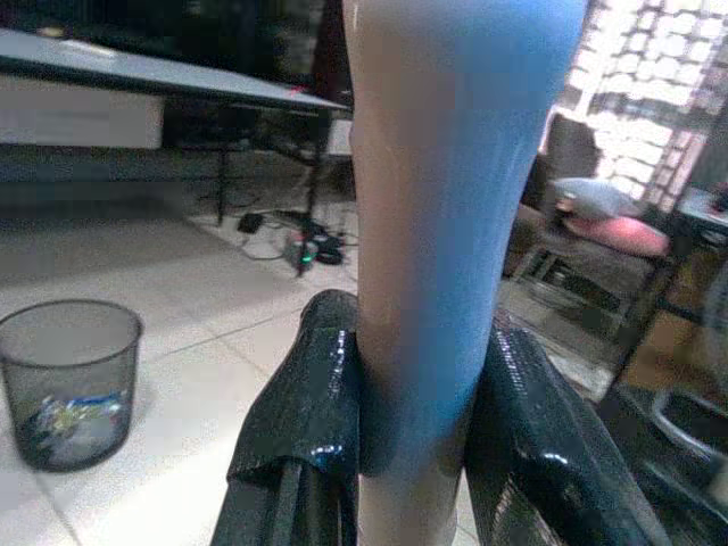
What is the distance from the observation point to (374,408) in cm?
6.8

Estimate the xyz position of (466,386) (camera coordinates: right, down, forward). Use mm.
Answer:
(15, 17, 70)

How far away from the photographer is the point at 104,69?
96.7 cm

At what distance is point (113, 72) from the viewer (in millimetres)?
962

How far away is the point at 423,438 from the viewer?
7.2 cm

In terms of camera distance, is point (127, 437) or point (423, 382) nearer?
point (423, 382)

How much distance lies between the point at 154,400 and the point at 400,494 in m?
1.065

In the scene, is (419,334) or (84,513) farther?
(84,513)

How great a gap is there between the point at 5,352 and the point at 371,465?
0.929m

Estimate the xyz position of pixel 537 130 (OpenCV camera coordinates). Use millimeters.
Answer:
(22, -19, 61)

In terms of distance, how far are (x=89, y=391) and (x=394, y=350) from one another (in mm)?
886

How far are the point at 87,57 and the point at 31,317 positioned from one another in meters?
0.680

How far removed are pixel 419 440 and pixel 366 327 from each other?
0.81 inches

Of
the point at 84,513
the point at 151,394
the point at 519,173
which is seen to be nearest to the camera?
the point at 519,173

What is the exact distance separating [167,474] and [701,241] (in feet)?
4.037

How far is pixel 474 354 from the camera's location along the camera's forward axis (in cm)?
6.8

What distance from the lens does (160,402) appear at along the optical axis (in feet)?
3.302

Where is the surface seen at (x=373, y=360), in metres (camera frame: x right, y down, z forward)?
(0.001, 0.012, 0.066)

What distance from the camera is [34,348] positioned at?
841 mm

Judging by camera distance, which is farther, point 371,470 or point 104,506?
point 104,506

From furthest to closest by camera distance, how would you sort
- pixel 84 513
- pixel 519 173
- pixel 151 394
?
pixel 151 394
pixel 84 513
pixel 519 173

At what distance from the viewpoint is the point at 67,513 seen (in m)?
0.757

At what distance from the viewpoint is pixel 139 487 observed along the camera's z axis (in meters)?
0.823
